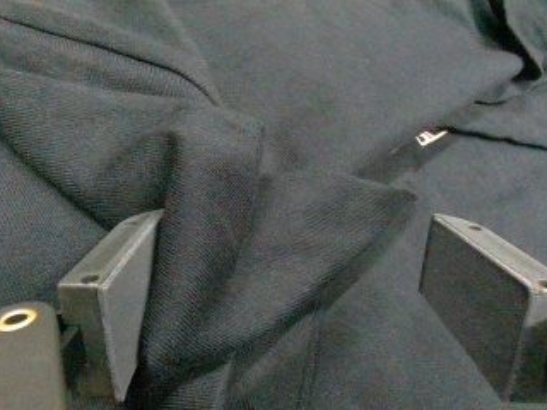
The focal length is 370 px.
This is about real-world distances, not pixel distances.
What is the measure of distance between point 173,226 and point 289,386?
0.07m

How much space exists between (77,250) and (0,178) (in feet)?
0.09

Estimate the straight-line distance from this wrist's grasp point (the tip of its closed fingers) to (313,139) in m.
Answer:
0.06

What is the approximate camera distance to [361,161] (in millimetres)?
162

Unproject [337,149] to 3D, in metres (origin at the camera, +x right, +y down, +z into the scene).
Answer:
(0.027, -0.024, 0.159)

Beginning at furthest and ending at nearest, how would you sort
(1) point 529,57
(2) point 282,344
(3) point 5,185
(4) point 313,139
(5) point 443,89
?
(1) point 529,57 → (5) point 443,89 → (4) point 313,139 → (2) point 282,344 → (3) point 5,185

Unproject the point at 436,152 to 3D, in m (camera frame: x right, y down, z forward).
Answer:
(0.086, -0.027, 0.199)

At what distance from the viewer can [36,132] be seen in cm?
9.3

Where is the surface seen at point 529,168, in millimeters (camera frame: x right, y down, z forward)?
(143, -21, 212)

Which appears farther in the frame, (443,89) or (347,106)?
(443,89)

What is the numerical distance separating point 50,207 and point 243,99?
0.10 m

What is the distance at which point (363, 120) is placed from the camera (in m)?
0.17

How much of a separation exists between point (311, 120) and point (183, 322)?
4.41 inches

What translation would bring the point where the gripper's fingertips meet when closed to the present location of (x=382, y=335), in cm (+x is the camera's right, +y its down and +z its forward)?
(3.3, 3.9, 1.8)

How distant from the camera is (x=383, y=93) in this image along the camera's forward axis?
190mm

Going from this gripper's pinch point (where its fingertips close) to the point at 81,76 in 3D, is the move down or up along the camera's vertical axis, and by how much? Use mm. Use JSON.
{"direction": "up", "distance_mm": 48}

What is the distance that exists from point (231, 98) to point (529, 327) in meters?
0.13

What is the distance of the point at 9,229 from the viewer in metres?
0.08

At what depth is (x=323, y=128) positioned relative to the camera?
164mm

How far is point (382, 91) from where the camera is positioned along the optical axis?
0.19 metres

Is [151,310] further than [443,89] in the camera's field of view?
No

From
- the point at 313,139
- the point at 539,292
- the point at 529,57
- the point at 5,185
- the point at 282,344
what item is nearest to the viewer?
the point at 539,292

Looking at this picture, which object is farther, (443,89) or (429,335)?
(443,89)

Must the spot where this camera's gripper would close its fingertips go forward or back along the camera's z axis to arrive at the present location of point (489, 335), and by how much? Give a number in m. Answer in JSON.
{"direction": "back", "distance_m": 0.037}

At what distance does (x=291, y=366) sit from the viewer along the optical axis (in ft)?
0.38

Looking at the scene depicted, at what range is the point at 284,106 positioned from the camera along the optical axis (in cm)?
16.6

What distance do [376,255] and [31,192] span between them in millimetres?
118
